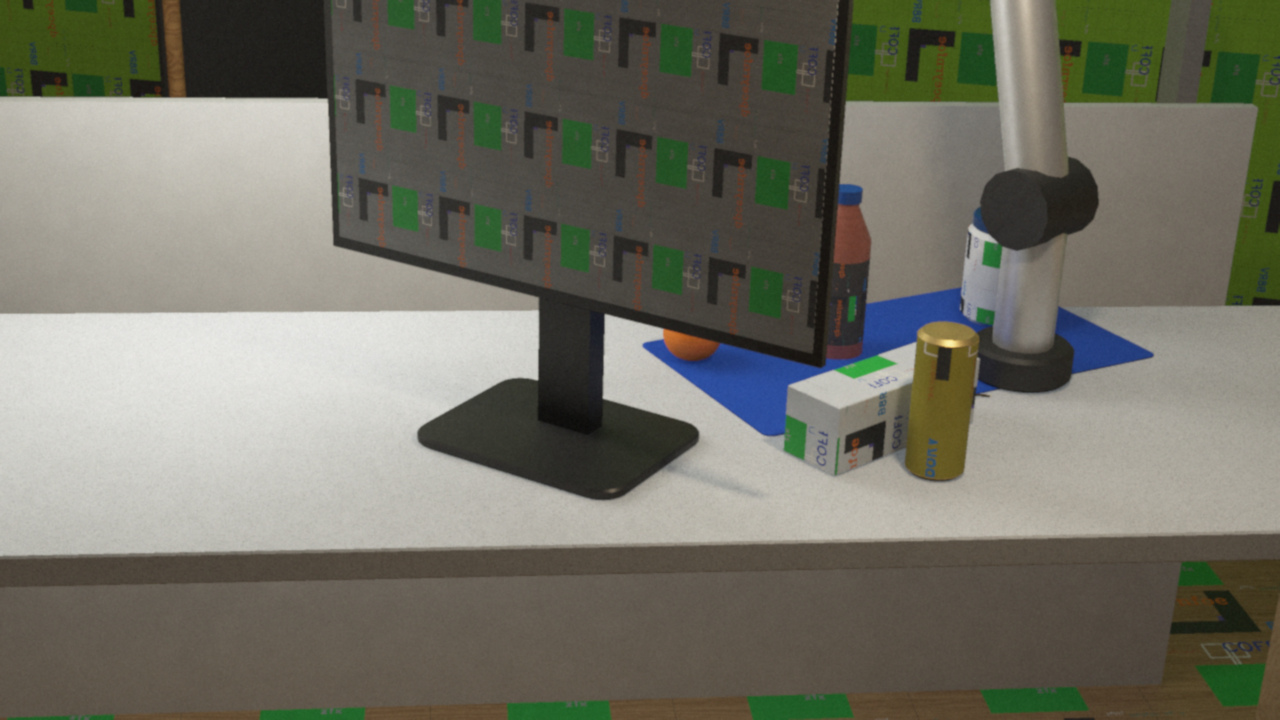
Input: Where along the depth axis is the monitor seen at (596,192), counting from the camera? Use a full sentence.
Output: The z-distance from the camera to the monitor seen at (596,192) is 1.50 meters.
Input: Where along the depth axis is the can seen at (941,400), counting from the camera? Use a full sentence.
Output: The z-distance from the camera to the can seen at (941,400) is 1.53 meters.
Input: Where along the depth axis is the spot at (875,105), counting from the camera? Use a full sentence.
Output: The z-distance from the camera to the spot at (875,105) is 2.21 meters.
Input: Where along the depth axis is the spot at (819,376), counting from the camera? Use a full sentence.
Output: The z-distance from the camera to the spot at (819,376) is 1.60 meters.
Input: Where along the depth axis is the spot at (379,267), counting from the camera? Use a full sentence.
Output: The z-distance from the camera to the spot at (379,267) is 2.23 meters.
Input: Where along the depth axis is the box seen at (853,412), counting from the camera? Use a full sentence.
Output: The z-distance from the camera to the box seen at (853,412) is 1.55 meters.
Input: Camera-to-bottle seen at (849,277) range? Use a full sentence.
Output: By my estimate, the bottle seen at (849,277) is 1.78 meters from the camera.
